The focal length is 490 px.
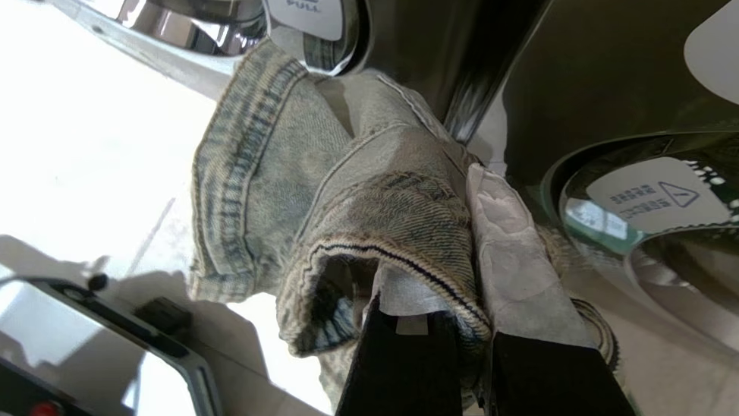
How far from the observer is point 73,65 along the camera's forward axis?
95.1cm

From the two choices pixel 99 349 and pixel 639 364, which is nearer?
pixel 99 349

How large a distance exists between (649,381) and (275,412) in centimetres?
64.8

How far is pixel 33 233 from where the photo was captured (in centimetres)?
90.9

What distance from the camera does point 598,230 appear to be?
38.3 centimetres

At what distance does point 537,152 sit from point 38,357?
62.0 centimetres

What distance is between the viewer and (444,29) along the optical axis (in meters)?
0.318

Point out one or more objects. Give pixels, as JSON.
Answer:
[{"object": "jeans", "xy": [283, 152]}]

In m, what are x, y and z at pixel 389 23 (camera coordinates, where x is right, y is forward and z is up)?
(0.014, 0.324, 0.120)

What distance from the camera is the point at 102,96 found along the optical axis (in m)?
0.940

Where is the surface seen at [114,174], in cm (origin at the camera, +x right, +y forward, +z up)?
(-44.5, 91.7, 6.0)

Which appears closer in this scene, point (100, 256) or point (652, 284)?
point (652, 284)

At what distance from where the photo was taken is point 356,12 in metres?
0.323

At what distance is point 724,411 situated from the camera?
32.87 inches

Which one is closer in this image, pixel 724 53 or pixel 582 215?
pixel 724 53

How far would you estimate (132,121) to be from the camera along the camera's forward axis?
0.930 metres

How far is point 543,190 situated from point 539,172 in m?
0.028

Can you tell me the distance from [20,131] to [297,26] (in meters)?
0.806
